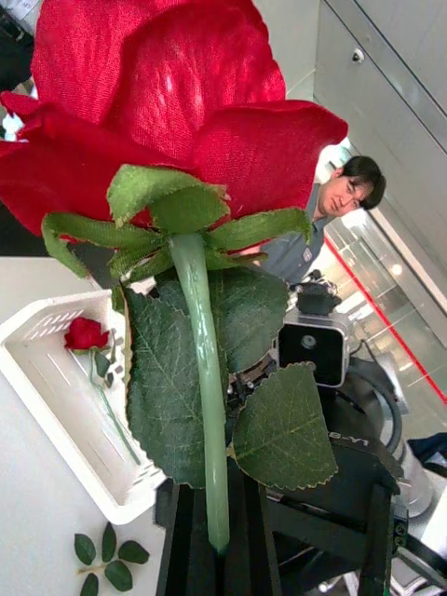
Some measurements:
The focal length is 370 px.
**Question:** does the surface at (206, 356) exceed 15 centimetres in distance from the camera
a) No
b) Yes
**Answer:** a

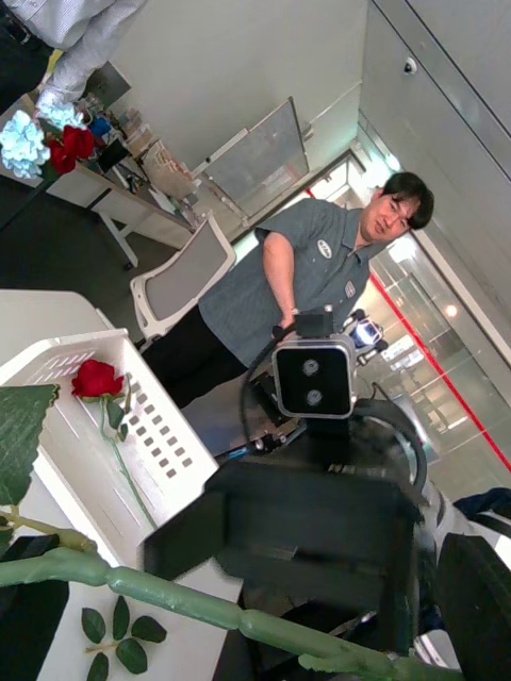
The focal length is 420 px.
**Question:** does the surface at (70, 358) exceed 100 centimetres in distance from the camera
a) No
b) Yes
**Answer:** a

